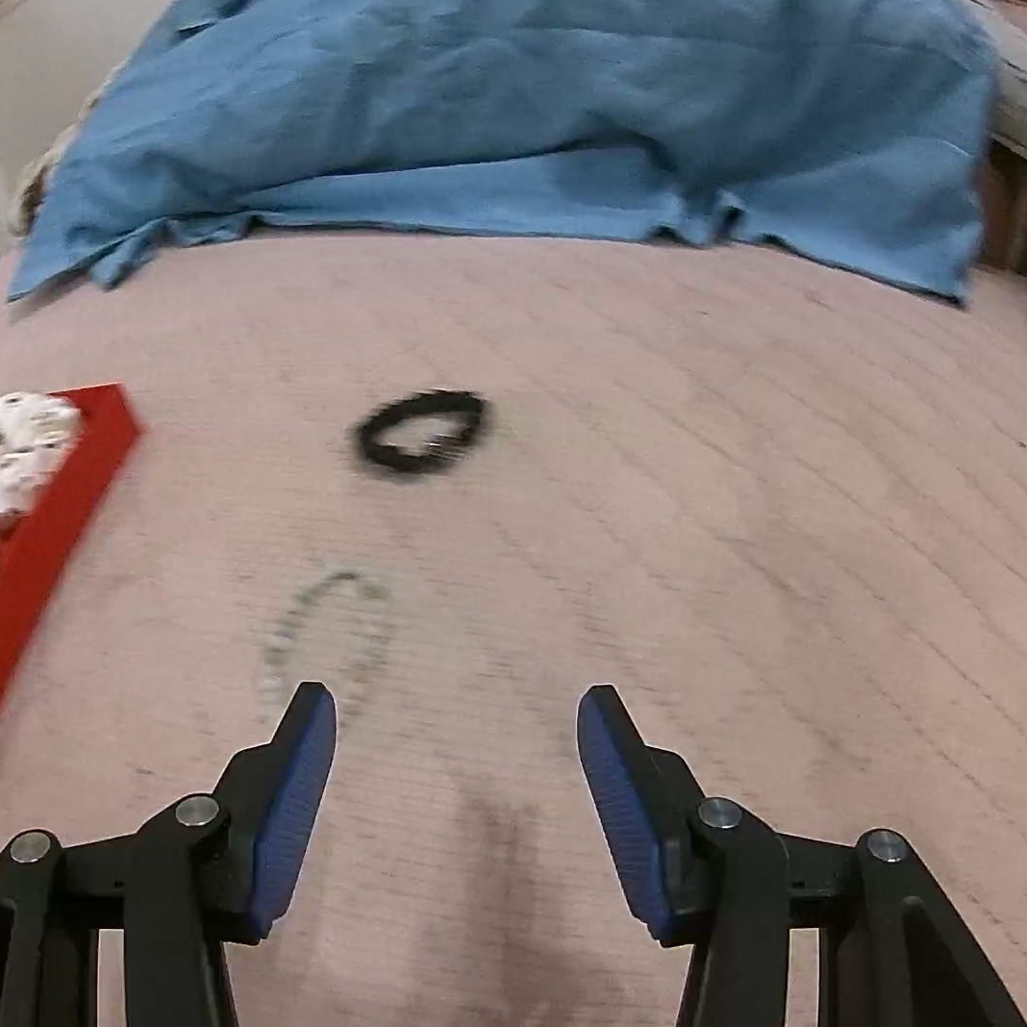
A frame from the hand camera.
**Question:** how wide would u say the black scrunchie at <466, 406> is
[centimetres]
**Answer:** 5.8 cm

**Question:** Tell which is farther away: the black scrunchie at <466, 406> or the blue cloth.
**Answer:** the blue cloth

